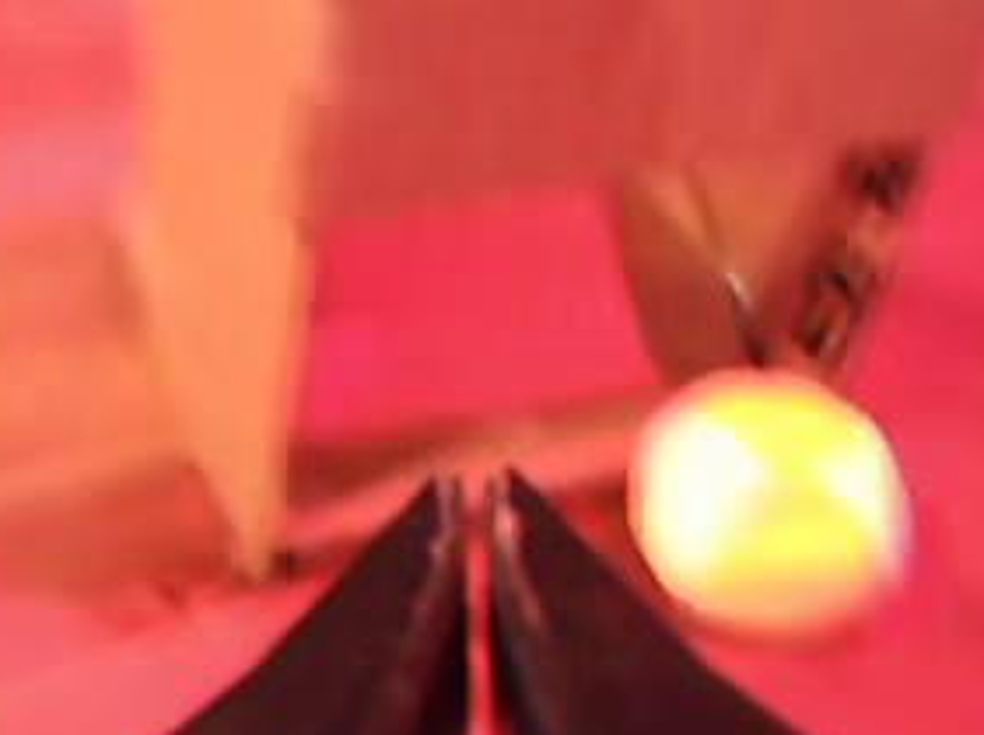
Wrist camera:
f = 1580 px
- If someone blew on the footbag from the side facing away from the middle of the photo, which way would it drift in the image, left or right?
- left
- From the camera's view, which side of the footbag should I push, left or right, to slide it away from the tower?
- left
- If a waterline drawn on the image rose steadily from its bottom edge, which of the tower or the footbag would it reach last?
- the tower
